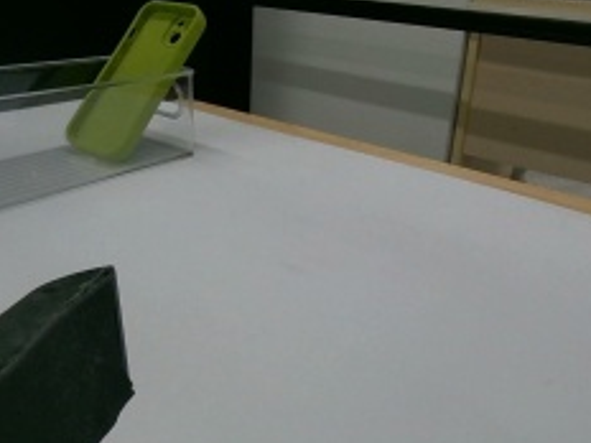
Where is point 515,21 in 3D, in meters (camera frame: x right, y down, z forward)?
(0.431, -0.390, 1.072)

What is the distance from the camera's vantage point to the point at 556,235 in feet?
1.23

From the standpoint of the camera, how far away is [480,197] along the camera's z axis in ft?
1.43

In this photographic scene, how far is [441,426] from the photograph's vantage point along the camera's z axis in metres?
0.21

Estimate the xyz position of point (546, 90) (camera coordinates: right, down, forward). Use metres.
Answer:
(0.638, -0.333, 1.380)

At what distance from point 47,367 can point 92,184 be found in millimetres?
387

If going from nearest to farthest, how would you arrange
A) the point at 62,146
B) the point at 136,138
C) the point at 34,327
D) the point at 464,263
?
the point at 34,327 < the point at 464,263 < the point at 62,146 < the point at 136,138

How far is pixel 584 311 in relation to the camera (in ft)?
0.94

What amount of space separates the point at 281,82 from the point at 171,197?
1.51m

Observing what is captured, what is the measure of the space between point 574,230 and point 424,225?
0.11 m

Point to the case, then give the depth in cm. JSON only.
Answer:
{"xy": [138, 85], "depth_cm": 44.3}

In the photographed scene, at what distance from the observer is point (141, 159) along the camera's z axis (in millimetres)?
470

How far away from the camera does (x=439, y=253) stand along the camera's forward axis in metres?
0.34

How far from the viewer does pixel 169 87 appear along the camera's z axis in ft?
1.53

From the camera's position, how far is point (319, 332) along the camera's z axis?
0.876ft

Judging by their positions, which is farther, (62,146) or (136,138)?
(136,138)

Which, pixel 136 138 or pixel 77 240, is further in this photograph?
pixel 136 138

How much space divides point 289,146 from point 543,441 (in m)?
0.38
